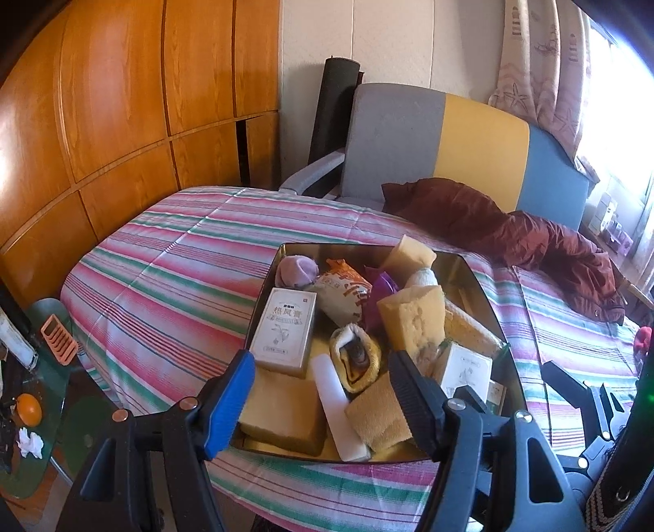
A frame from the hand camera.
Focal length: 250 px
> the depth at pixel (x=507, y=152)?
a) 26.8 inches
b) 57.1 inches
a
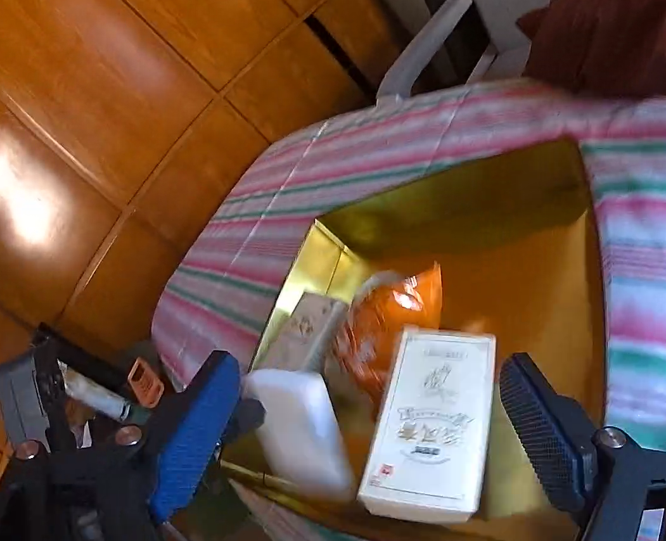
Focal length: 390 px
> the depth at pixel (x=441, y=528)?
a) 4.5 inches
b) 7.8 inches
b
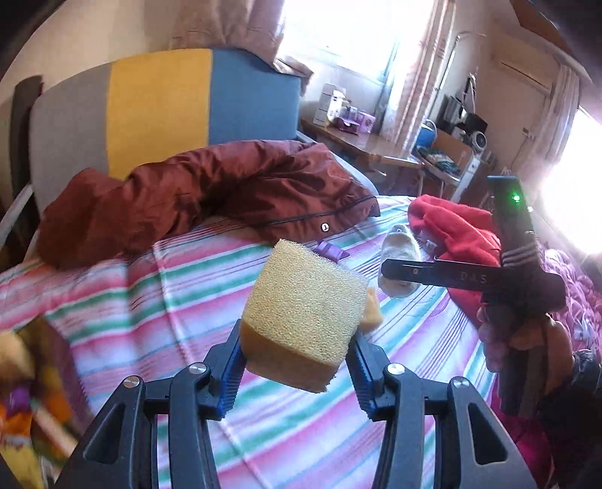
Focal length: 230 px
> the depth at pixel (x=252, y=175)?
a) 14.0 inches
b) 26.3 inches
a
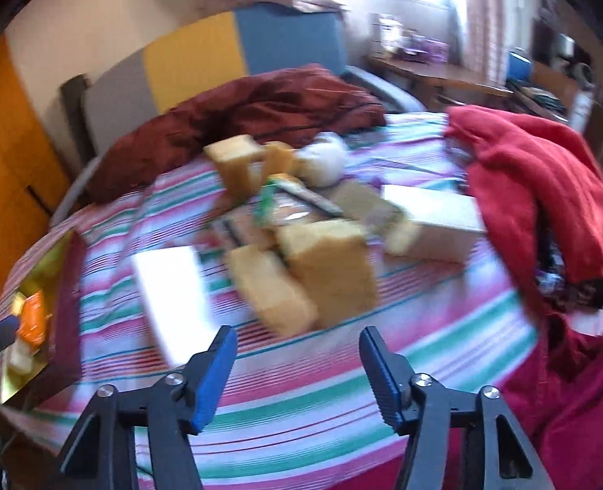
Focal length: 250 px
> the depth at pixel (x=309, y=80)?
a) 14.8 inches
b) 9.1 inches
a
